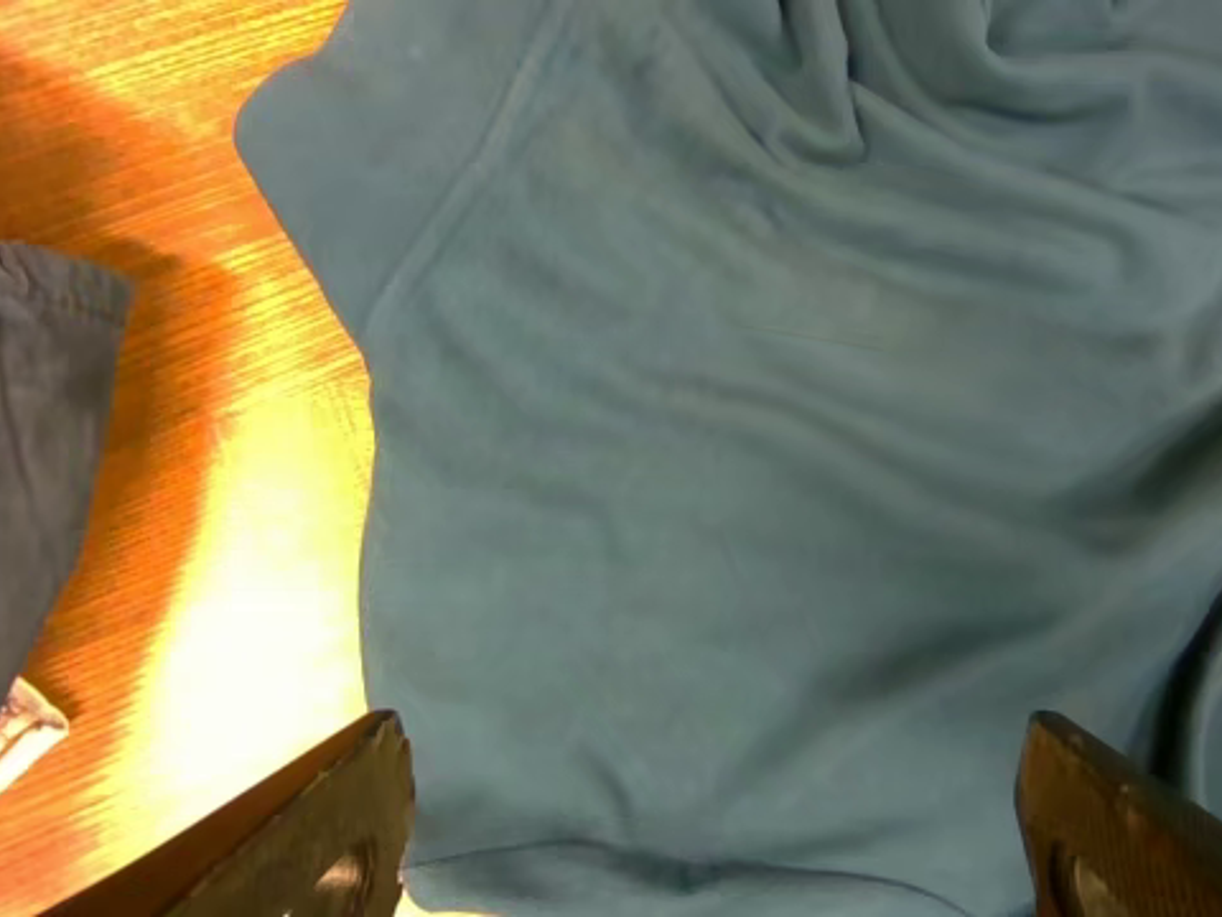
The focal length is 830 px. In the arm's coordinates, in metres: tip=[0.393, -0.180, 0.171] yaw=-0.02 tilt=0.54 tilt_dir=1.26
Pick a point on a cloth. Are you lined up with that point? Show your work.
Cloth: at (16, 309)
Going straight down, the gripper lands at: (626, 591)
Gap right in the image ≈ -0.153 m
Gap up in the image ≈ 0.075 m
Image right, in the arm's axes = (cos(yaw), sin(yaw)) = (cos(-0.02), sin(-0.02)) = (1.000, -0.020)
Image up, in the arm's axes = (-sin(yaw), cos(yaw)) = (0.020, 1.000)
Move = gap right × image right + gap up × image up = -0.153 × (1.000, -0.020) + 0.075 × (0.020, 1.000) = (-0.151, 0.078) m
New position = tip + move = (0.393, -0.180) + (-0.151, 0.078) = (0.242, -0.102) m
Length of the move = √((-0.151)² + 0.078²) = 0.170 m
Lined up (within 0.02 m)? 0.170 ≥ 0.02, so no
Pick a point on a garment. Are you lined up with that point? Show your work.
Garment: at (943, 334)
Going straight down, the gripper lands at: (626, 591)
Gap right in the image ≈ 0.109 m
Gap up in the image ≈ 0.090 m
Image right, in the arm's axes = (cos(yaw), sin(yaw)) = (cos(-0.02), sin(-0.02)) = (1.000, -0.020)
Image up, in the arm's axes = (-sin(yaw), cos(yaw)) = (0.020, 1.000)
Move = gap right × image right + gap up × image up = 0.109 × (1.000, -0.020) + 0.090 × (0.020, 1.000) = (0.111, 0.088) m
New position = tip + move = (0.393, -0.180) + (0.111, 0.088) = (0.504, -0.092) m
Length of the move = √(0.111² + 0.088²) = 0.142 m
Lined up (within 0.02 m)? 0.142 ≥ 0.02, so no
